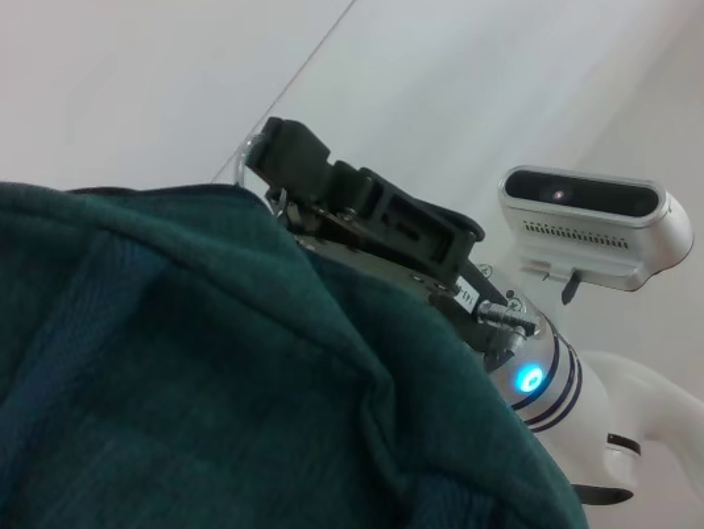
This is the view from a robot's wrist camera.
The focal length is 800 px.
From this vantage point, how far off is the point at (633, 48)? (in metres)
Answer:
1.493
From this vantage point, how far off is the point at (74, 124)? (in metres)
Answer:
0.550
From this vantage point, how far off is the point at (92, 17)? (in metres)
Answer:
0.509
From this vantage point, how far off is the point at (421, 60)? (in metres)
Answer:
0.859
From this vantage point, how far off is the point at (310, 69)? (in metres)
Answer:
0.714
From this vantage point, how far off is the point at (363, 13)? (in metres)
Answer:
0.725
